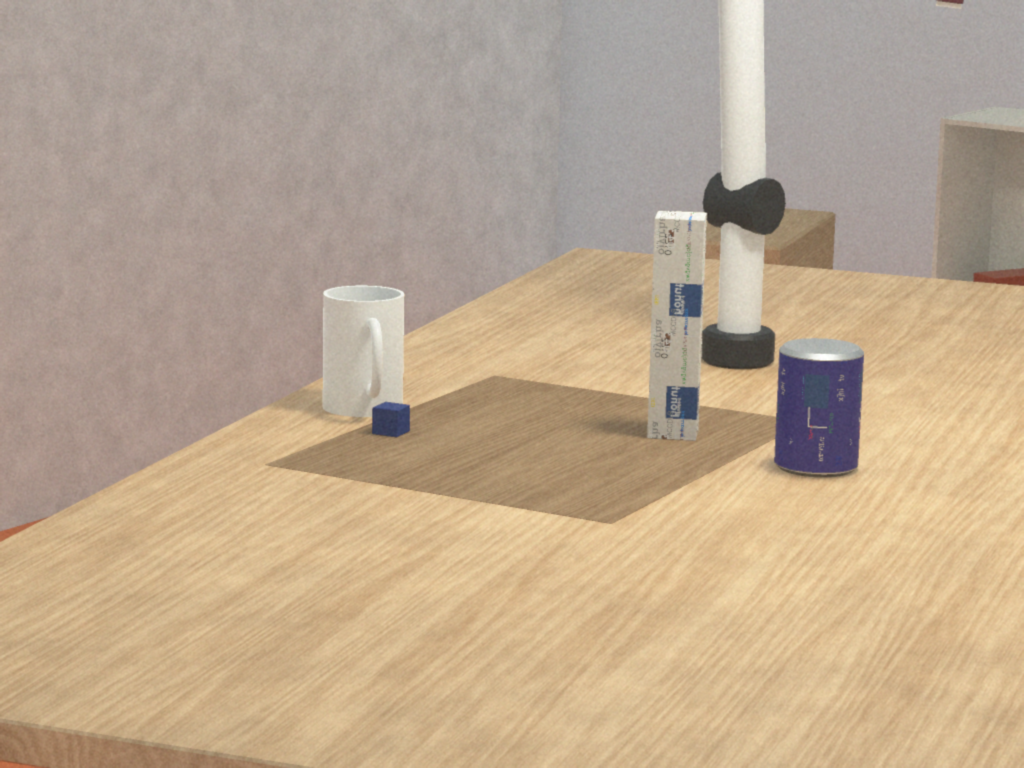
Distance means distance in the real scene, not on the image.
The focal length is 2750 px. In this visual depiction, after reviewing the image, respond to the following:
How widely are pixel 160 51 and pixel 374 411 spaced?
3.043 meters

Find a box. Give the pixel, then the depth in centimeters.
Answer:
(676, 325), 248.6 centimeters

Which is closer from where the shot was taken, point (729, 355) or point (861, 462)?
point (861, 462)

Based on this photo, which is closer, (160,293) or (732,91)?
(732,91)

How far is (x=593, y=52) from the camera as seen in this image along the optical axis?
21.324 ft

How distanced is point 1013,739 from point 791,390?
65.8cm

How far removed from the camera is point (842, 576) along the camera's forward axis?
211.1 cm

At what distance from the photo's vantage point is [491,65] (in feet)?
20.765

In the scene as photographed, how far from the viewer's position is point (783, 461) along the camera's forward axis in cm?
240.5

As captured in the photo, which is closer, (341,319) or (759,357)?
(341,319)

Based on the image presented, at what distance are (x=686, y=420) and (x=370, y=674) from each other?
706 millimetres

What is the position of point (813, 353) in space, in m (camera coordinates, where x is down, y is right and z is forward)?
(-0.026, 0.261, 2.373)

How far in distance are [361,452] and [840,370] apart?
1.410 ft

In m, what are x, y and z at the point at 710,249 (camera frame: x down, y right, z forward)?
(-0.183, 0.270, 3.734)

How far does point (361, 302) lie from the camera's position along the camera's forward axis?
8.355 feet

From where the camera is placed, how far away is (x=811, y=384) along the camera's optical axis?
7.788ft

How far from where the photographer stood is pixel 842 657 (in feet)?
6.312

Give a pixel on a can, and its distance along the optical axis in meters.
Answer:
[818, 407], 2.377 meters

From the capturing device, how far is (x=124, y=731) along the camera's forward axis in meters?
1.751
